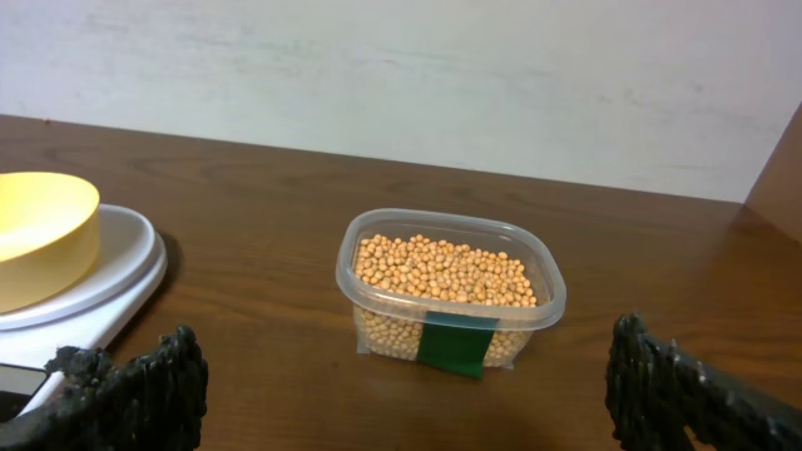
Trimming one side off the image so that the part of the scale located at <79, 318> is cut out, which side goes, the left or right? left
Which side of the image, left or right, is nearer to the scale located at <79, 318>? left
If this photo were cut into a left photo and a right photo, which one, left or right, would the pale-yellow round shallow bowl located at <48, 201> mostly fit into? left
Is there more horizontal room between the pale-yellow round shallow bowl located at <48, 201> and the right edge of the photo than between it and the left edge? yes
